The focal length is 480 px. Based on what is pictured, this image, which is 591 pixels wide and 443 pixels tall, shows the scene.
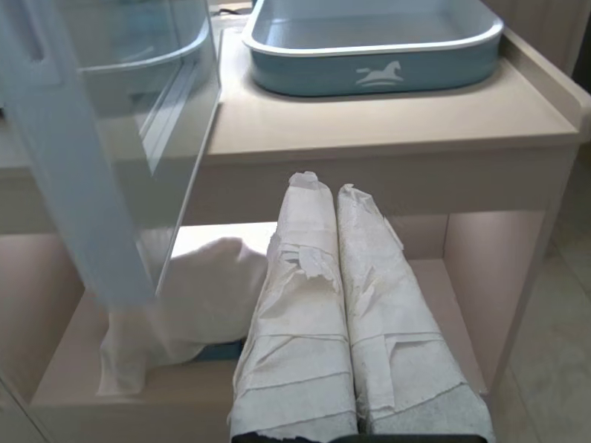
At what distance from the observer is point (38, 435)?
915mm

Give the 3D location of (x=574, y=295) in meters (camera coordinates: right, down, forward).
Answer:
(0.853, 0.228, 1.486)

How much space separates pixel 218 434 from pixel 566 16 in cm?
116.6

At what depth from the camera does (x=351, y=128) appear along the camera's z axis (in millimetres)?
549

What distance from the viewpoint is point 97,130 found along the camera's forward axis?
9.89 inches

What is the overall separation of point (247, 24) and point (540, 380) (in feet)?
3.847

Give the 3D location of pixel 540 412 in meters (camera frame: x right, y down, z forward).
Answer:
(0.621, 0.489, 1.224)

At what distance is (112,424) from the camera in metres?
0.887

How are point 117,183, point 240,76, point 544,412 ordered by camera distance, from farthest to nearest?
point 544,412
point 240,76
point 117,183

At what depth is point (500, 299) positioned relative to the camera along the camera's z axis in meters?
0.746

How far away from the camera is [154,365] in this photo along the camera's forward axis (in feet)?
2.891

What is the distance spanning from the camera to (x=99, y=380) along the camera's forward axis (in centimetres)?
88.4

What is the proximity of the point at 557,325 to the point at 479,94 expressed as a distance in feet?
3.549

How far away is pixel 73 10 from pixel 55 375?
84.5 centimetres

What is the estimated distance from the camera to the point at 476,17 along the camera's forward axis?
0.713 m

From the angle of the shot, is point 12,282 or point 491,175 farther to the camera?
point 12,282

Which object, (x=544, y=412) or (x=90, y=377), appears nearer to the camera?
(x=90, y=377)
